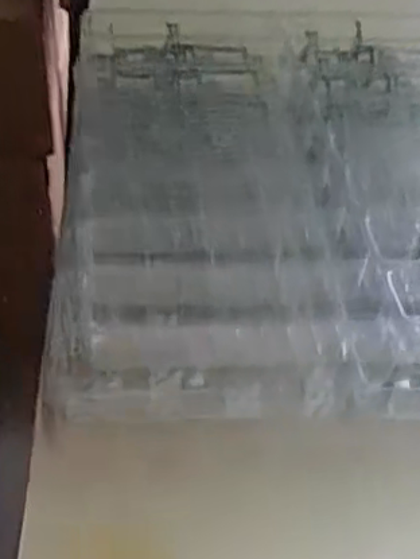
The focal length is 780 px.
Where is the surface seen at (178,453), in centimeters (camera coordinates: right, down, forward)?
(-1.8, 9.8, 43.3)

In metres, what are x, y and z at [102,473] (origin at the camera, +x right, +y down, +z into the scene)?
(-0.061, 0.110, 0.434)

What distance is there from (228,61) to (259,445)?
1.237 ft

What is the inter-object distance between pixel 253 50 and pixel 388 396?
37.0 centimetres

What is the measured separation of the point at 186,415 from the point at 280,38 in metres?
0.39

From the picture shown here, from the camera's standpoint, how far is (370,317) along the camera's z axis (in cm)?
42.8

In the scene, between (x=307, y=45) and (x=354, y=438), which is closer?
(x=354, y=438)

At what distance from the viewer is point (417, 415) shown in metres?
0.44

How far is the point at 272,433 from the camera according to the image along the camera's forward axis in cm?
43.2

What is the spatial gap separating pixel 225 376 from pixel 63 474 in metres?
0.11

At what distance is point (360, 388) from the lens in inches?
16.98

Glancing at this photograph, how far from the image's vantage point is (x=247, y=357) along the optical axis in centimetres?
43.0

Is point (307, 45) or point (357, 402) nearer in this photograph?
point (357, 402)

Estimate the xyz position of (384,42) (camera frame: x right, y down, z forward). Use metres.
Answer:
(0.150, -0.199, 0.701)

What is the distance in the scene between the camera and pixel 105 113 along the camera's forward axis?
1.903ft

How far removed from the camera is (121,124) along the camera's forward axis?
1.893 ft

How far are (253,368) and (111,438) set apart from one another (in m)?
0.09

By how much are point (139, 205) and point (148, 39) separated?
8.29 inches

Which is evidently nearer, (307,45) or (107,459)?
(107,459)

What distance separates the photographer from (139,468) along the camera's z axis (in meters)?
0.43

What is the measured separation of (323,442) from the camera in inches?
16.98
